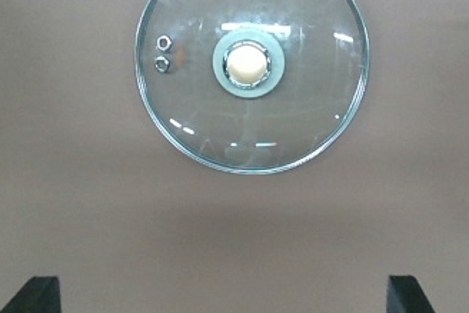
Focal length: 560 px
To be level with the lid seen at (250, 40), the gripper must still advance 38.6 cm.
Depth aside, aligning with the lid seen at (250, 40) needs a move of 0.0 cm to the right and 6.6 cm up.
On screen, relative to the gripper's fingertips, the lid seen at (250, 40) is higher.
